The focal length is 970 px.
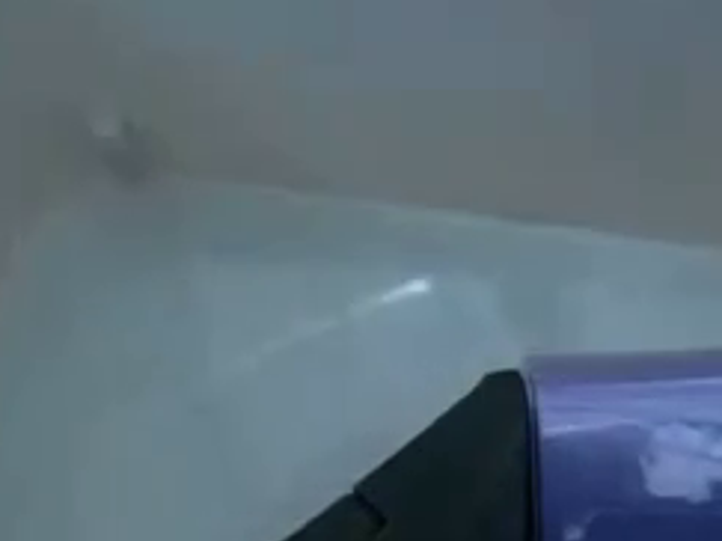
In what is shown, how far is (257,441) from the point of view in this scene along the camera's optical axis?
16.5cm

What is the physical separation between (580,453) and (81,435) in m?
0.099

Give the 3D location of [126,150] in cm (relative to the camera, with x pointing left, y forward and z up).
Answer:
(3.7, 17.1, 2.0)

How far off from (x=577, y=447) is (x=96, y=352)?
0.330 feet

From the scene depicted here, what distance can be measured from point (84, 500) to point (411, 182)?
0.232 ft

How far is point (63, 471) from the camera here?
0.541 ft

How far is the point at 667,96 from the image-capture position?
126mm

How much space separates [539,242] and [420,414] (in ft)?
0.121

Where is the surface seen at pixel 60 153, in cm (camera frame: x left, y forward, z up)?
(4.6, 17.0, 1.9)

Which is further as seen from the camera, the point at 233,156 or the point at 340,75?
the point at 233,156

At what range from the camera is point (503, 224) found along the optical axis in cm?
17.3

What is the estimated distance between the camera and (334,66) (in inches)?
5.37

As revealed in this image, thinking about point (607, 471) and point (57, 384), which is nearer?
point (607, 471)

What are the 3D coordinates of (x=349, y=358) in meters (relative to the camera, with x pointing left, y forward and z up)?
(0.001, 0.168, -0.015)

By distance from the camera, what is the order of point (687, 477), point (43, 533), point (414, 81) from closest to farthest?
point (687, 477) → point (414, 81) → point (43, 533)

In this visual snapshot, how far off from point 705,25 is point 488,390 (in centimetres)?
5.1

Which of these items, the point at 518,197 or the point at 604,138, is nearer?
the point at 604,138

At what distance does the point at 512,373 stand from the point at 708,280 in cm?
7.9

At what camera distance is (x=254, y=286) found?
0.563 feet

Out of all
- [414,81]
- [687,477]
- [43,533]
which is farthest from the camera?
[43,533]

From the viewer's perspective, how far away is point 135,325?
0.560ft

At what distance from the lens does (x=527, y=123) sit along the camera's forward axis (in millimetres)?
140

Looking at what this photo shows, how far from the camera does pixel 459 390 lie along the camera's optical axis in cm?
16.5
